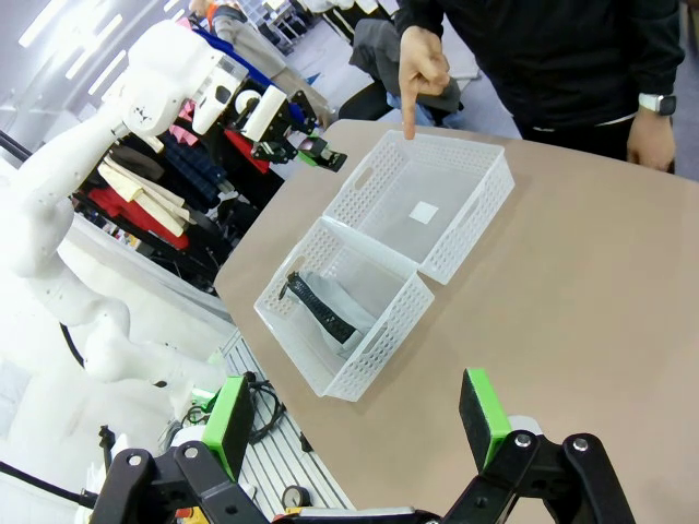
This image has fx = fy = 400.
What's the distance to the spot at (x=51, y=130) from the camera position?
About 322.6 cm.
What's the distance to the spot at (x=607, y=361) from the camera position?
About 35.5 cm.
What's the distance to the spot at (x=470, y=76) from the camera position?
About 242.4 cm.
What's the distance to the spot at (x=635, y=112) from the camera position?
About 50.0 cm.
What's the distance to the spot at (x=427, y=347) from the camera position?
About 52.5 cm.
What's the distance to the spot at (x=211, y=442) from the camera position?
About 9.8 cm.
